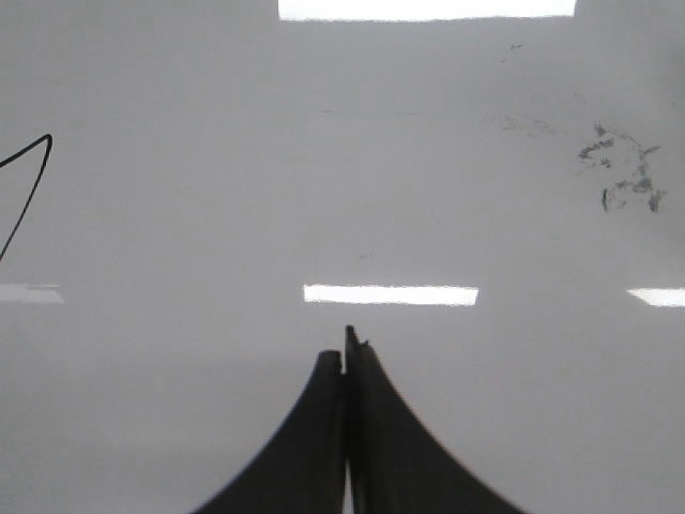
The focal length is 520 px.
What distance separates the point at (495,343) from the camera? A rough figure will do. Reply in plain English. Answer: Roughly 313 millimetres from the viewpoint.
Which sits in front relative to the camera, the point at (43,398) or the point at (246,488)? Reply in plain English. Answer: The point at (246,488), it seems.
What is the depth value of the point at (602,321)? A rough figure will do. Reply in plain English. Answer: 315 millimetres from the camera.
